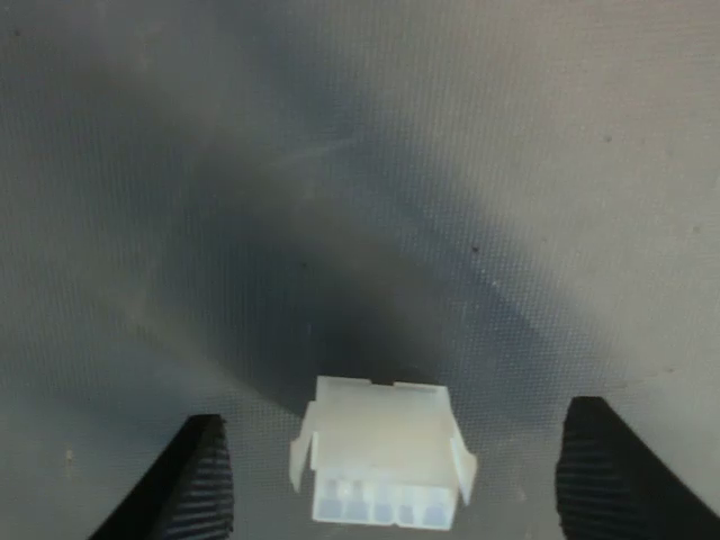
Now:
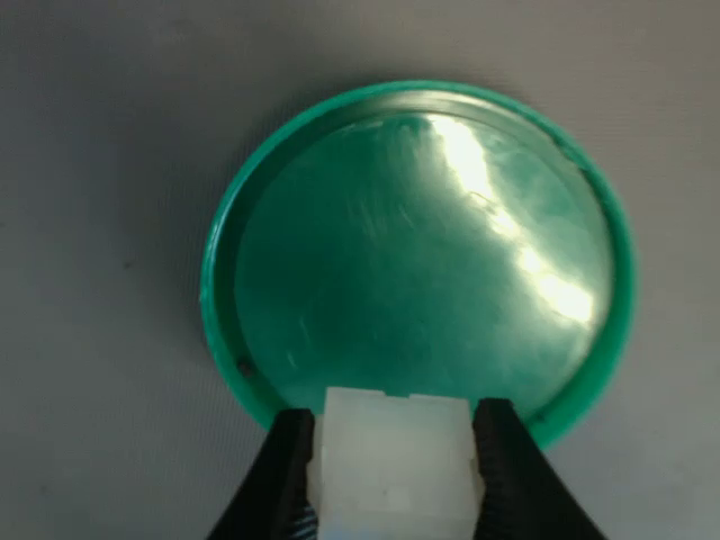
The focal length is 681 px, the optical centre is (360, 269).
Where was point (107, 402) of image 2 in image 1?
out of view
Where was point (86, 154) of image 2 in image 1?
out of view
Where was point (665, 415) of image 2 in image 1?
out of view
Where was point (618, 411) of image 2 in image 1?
out of view
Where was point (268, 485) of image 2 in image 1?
on the gripper
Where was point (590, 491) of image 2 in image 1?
out of view
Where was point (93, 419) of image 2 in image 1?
out of view
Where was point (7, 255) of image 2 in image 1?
out of view
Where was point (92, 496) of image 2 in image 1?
out of view
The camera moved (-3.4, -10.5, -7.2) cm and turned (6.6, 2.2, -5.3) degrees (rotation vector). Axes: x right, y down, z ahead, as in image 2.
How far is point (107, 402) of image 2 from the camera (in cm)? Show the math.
In image 1: out of view, so can't triangulate
Depth by eye ≈ 15.2 cm
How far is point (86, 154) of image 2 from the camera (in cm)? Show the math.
In image 1: out of view, so can't triangulate
Depth by eye ≈ 13.5 cm
